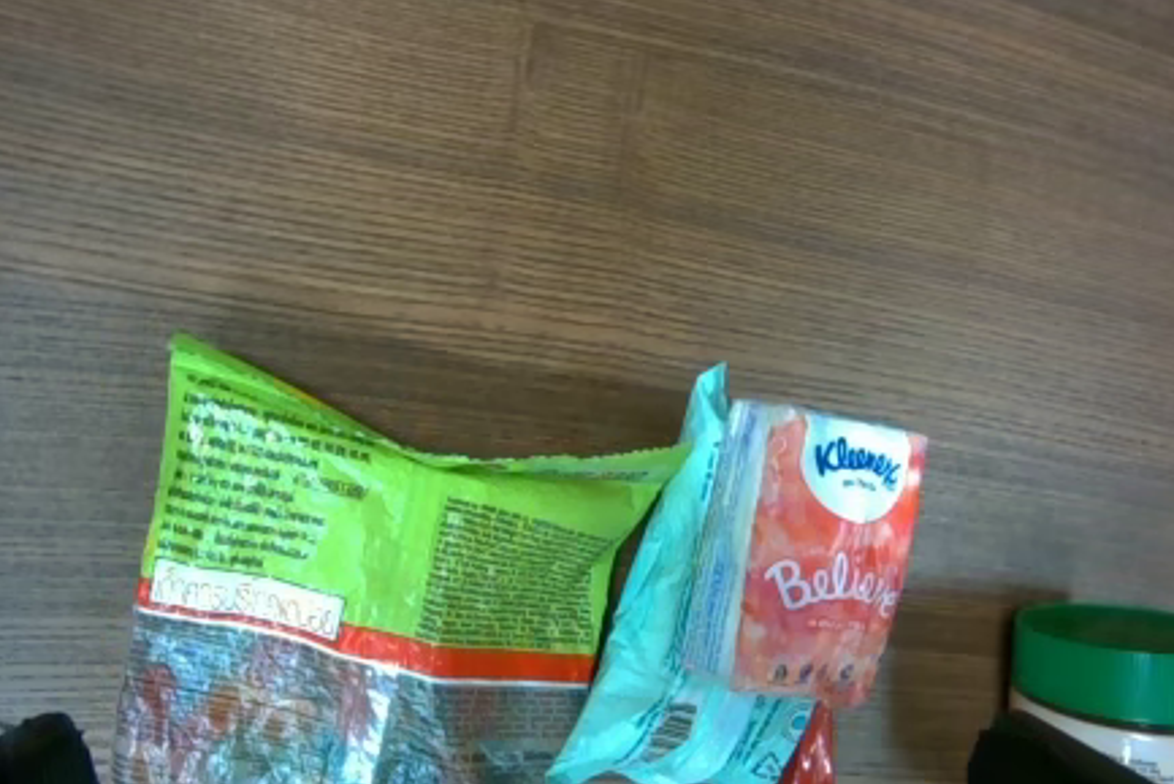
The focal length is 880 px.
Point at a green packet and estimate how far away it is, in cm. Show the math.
Pixel: (375, 579)
Edge pixels: (131, 636), (574, 718)
Size in pixels = √((574 − 131)² + (718 − 636)²) = 451 px
True size ≈ 12.1 cm
Depth = focal length × true size ÷ size in pixels = 880 × 12.1 ÷ 451 = 23.6 cm
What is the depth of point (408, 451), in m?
0.23
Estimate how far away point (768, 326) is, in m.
0.29
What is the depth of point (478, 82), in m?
0.26
